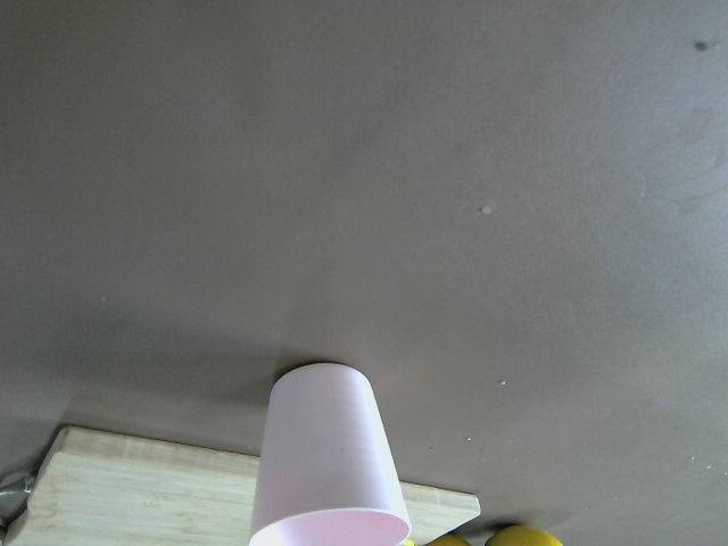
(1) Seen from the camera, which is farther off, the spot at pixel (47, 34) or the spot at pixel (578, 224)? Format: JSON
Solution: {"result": "spot at pixel (578, 224)"}
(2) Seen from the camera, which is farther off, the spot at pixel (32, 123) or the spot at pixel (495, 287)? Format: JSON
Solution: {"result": "spot at pixel (495, 287)"}
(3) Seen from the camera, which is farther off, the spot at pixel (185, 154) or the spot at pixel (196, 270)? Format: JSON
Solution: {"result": "spot at pixel (196, 270)"}
